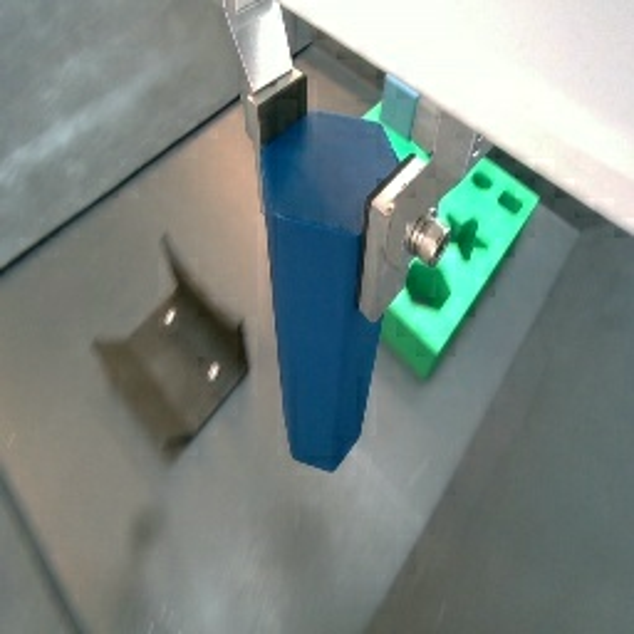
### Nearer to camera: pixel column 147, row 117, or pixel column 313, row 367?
In the comparison between pixel column 147, row 117 and pixel column 313, row 367, the closer to the camera is pixel column 313, row 367.

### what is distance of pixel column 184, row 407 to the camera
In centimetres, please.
The distance between the camera and pixel column 184, row 407 comes out to 39.5 centimetres.

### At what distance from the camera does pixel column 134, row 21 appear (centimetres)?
From the look of it, pixel column 134, row 21 is 53.4 centimetres from the camera.

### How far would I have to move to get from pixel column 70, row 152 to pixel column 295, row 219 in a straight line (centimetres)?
Measured in 3D, the distance from pixel column 70, row 152 to pixel column 295, row 219 is 51.0 centimetres.

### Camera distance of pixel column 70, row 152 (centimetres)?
The camera is separated from pixel column 70, row 152 by 49.8 centimetres.

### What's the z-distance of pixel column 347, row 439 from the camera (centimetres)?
The distance from the camera to pixel column 347, row 439 is 21.3 centimetres.

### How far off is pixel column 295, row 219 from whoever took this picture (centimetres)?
The distance from the camera to pixel column 295, row 219 is 11.5 centimetres.

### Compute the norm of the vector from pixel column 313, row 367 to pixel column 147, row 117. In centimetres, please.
distance from pixel column 313, row 367 to pixel column 147, row 117 is roughly 50.4 centimetres

